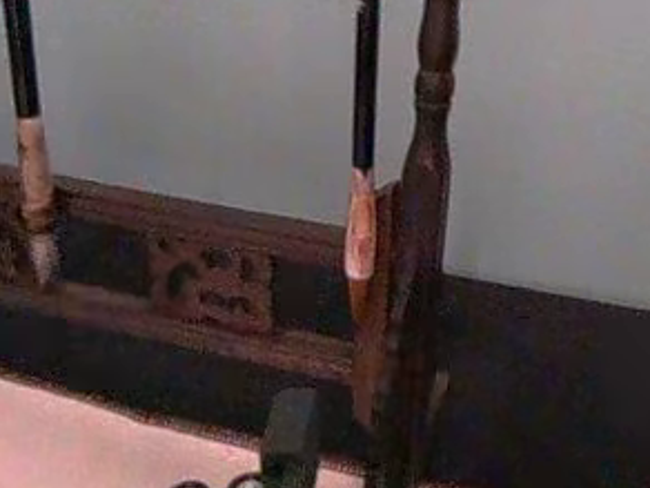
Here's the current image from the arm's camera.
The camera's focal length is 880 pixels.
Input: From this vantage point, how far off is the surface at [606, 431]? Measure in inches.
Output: Maybe 14.4 inches.
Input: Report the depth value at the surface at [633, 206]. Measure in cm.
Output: 42.5 centimetres.
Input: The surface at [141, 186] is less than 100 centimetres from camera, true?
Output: Yes.
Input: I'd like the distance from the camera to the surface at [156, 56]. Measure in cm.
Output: It's 48.6 centimetres away.
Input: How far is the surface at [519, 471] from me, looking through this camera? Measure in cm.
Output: Around 34.9 centimetres.
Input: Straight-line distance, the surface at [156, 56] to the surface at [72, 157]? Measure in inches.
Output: My estimate is 3.7 inches.
